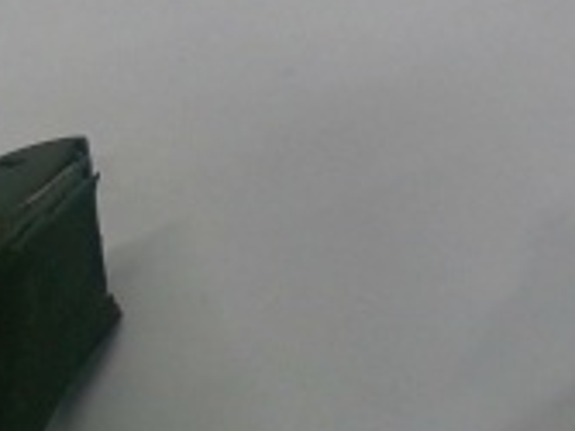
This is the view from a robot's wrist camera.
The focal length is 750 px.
1. What's the depth to the pale grey mat at column 342, row 12? No need to be exact. Write numbers in words.
Thirteen centimetres.
2. Which is at a greater distance from the camera, the spot at pixel column 39, row 267 or the spot at pixel column 414, row 246?
The spot at pixel column 414, row 246.
3. Of the spot at pixel column 32, row 118 and the spot at pixel column 500, row 301, which lies nearer to the camera?
The spot at pixel column 500, row 301.
4. Please tell me the depth of the spot at pixel column 290, row 284 as seen from the camera. No need to be exact. Write numbers in words.
Eleven centimetres.
5. What depth does the camera see the spot at pixel column 473, row 191 at? No need to be exact. Write numbers in words.
Eleven centimetres.
6. Quick one: depth of the spot at pixel column 480, row 253? No need to be exact. Write numbers in words.
Eleven centimetres.
7. Length of the straight line joining the spot at pixel column 500, row 301 and the pale grey mat at column 342, row 12? No need to be exact. Write numbers in words.
Six centimetres.
8. In three-dimensional space, how far apart are the spot at pixel column 290, row 284 and the spot at pixel column 473, row 191? No need to be exact. Write numbers in words.
Three centimetres.
